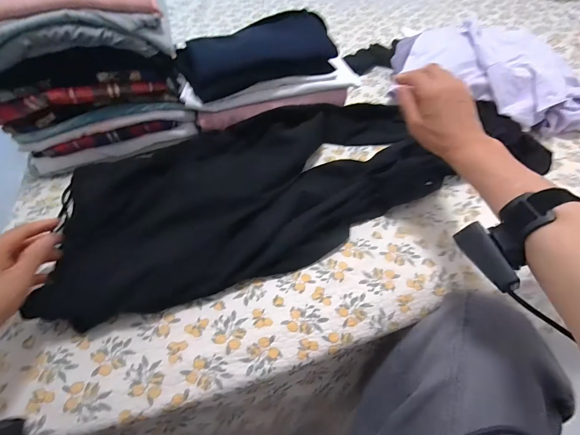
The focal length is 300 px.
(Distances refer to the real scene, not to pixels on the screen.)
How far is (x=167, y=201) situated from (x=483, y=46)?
688 millimetres

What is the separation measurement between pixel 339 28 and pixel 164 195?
0.858m

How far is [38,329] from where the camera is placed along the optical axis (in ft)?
1.121

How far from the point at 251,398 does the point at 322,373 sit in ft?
0.351

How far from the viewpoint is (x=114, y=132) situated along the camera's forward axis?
0.520 m

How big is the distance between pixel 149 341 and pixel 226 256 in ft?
0.434

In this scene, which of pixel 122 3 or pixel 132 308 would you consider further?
pixel 122 3

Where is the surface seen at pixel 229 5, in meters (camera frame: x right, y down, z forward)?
(-0.220, -0.770, 1.089)

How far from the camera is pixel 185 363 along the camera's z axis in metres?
0.340

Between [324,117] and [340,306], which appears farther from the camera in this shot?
[324,117]

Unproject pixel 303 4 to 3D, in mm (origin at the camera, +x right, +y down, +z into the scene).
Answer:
(48, -779, 1098)

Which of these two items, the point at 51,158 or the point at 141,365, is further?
the point at 51,158

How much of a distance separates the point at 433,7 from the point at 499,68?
25.71 inches

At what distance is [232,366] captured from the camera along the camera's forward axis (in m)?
0.344

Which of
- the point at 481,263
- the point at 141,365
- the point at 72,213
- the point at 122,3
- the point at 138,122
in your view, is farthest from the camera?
the point at 138,122

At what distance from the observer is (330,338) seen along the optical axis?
36.8 centimetres

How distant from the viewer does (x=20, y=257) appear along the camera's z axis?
0.310 metres

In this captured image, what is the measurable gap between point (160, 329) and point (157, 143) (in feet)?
1.164

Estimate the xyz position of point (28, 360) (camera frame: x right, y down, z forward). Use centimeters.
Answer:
(-28.3, 15.5, 32.5)

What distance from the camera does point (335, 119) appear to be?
576mm

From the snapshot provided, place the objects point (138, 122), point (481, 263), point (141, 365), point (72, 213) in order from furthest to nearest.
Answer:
point (138, 122)
point (72, 213)
point (141, 365)
point (481, 263)

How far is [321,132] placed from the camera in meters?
0.565

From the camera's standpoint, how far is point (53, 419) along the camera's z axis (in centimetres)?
30.4
